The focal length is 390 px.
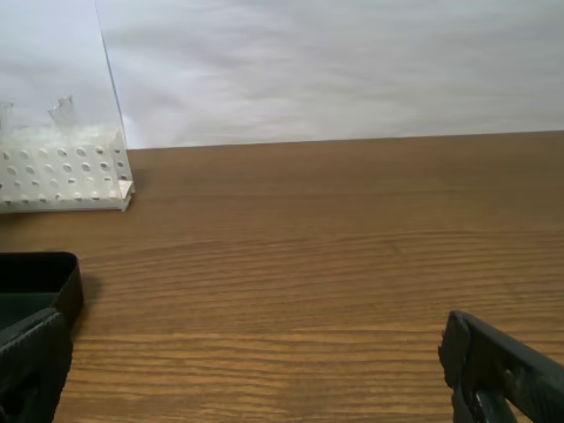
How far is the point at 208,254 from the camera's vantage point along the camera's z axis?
0.389 m

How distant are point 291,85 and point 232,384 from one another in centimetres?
44.6

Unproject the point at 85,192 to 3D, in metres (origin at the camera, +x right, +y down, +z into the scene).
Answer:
(-0.237, -0.023, 0.446)

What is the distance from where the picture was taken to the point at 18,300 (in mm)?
331

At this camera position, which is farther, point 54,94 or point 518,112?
point 518,112

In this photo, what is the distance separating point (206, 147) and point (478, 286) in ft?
1.408

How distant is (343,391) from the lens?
26.5 centimetres

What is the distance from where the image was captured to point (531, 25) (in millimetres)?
557

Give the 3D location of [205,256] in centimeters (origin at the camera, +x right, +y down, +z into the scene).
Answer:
(-7.8, 4.6, 38.6)

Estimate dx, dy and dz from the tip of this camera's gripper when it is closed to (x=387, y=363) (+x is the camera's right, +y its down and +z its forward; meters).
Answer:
(0.083, 0.079, 0.184)

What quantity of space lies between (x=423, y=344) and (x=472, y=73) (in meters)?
0.456

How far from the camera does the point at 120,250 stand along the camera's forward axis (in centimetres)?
39.4

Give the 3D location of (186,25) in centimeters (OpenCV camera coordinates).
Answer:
(-13.4, -26.0, 52.9)

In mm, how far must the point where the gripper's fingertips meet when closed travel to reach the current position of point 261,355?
204

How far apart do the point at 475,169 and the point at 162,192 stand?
1.378 feet

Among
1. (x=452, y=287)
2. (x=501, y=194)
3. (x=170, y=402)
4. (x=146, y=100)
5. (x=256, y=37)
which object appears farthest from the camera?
(x=146, y=100)

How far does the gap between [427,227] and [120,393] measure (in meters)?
0.335

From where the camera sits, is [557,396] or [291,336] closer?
[557,396]

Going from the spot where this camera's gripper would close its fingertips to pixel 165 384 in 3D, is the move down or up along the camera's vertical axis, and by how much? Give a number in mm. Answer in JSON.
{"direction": "down", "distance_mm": 92}

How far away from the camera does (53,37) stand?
522 mm

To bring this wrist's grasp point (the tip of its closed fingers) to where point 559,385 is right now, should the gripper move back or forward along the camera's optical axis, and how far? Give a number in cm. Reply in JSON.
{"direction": "back", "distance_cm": 3.2}

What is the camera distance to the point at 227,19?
1.730ft

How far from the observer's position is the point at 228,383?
0.878 ft

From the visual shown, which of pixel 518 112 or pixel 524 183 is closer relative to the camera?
pixel 524 183

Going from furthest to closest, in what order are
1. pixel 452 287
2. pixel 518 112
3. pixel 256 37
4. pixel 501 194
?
pixel 518 112 > pixel 256 37 > pixel 501 194 > pixel 452 287

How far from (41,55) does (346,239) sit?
0.502 metres

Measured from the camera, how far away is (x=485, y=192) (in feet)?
1.607
